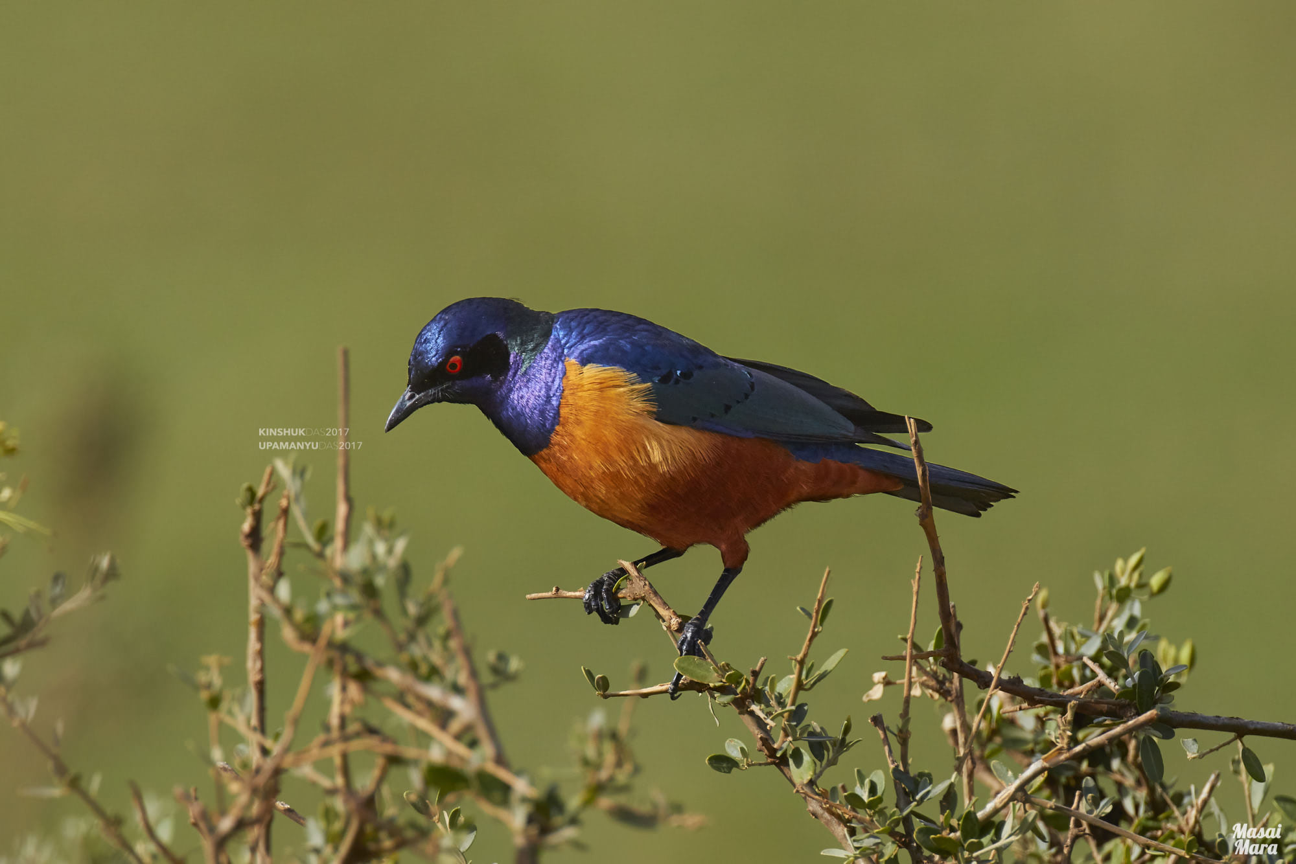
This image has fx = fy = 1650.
More than 100 centimeters between the camera and the bird at (x=665, y=431)? (Y/N)
N
depth from camera for the spot at pixel (x=343, y=638)
(Unit: centimetres)
30.1 centimeters
Checking: how far is the spot at pixel (x=551, y=392) from the bird at (x=665, y=431)? (Unit: centimetres)
3.7 centimeters
The spot at pixel (x=551, y=392) — depth? (Unit: centimetres)
50.6 centimeters
i need the depth for the spot at pixel (x=1022, y=741)
(Unit: centimetres)
46.0 centimeters
Depth estimate for the spot at pixel (x=645, y=373), please. (Unit: centimetres)
52.0 centimeters
How far is the spot at pixel (x=645, y=373) located from the spot at pixel (x=1022, y=741)? (Unit: centimetres)
16.0 centimeters
